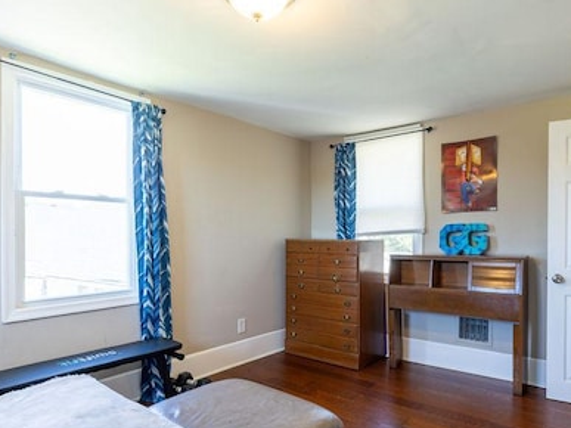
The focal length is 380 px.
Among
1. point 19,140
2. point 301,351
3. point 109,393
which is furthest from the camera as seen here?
point 301,351

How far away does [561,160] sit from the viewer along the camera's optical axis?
2650 millimetres

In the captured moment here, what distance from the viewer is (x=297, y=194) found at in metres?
4.49

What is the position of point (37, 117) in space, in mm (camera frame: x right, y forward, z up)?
(-1570, 2748, 606)

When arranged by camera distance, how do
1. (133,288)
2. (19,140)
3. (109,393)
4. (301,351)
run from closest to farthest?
1. (109,393)
2. (19,140)
3. (133,288)
4. (301,351)

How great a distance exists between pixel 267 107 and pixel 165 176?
105 cm

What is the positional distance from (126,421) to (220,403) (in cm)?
45

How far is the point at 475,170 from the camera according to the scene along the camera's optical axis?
10.8ft

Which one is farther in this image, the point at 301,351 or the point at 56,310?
the point at 301,351

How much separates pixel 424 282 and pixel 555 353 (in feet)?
3.93

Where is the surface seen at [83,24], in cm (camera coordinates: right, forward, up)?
(-104, 226, 99)

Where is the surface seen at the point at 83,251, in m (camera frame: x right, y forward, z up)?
(-1.41, 2.91, -0.28)

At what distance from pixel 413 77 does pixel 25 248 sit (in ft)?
9.16

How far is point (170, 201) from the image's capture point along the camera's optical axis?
3348 mm

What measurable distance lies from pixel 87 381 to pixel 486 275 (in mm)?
2948

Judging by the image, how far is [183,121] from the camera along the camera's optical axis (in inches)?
137

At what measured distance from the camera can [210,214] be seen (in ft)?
11.9

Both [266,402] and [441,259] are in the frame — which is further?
[441,259]

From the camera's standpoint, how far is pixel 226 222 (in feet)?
12.3

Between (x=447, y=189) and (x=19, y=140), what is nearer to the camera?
(x=19, y=140)

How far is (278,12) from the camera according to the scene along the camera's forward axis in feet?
6.13

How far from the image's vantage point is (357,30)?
2118mm

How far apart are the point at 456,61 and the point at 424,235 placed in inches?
66.6
